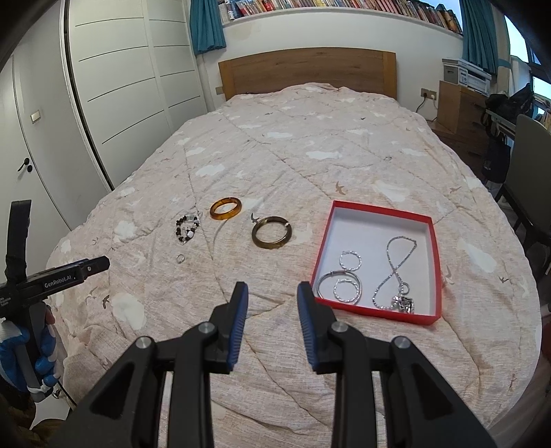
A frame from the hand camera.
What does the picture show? A bed with a patterned cream cover holds bangles, other jewellery and a red-rimmed tray, with black gripper fingers in the foreground.
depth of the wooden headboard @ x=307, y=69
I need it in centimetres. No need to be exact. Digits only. 136
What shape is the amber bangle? A round ring
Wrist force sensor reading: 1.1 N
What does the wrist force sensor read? The wrist force sensor reads 1.1 N.
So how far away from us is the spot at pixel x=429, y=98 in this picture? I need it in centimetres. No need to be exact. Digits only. 121
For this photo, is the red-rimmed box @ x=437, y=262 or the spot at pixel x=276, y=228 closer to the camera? red-rimmed box @ x=437, y=262
